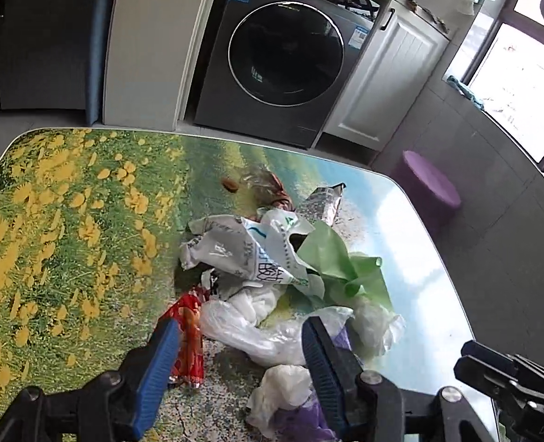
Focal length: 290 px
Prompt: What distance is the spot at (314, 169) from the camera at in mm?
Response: The distance from the camera to the spot at (314, 169) is 389 mm.

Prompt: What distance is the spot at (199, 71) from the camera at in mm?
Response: The distance from the camera to the spot at (199, 71) is 1077 mm.

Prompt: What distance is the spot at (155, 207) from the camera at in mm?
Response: The distance from the camera to the spot at (155, 207) is 248 mm.

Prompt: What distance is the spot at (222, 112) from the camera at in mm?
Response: The distance from the camera to the spot at (222, 112) is 1197 mm.

